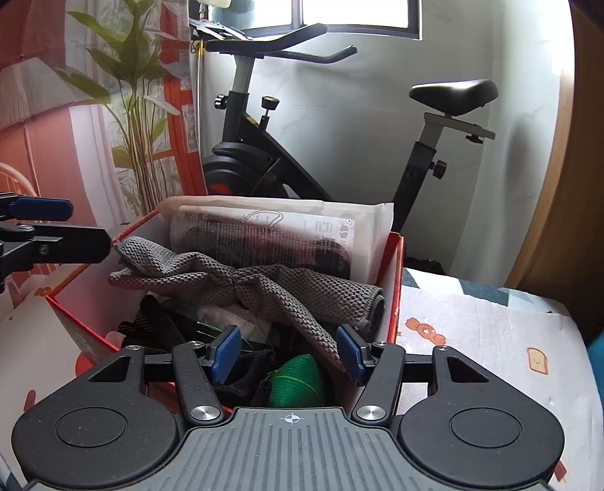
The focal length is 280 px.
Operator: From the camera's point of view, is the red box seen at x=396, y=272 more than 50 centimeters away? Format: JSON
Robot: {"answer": false}
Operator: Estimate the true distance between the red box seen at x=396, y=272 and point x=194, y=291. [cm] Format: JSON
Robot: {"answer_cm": 19.7}
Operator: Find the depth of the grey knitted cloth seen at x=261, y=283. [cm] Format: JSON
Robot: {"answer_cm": 26.4}
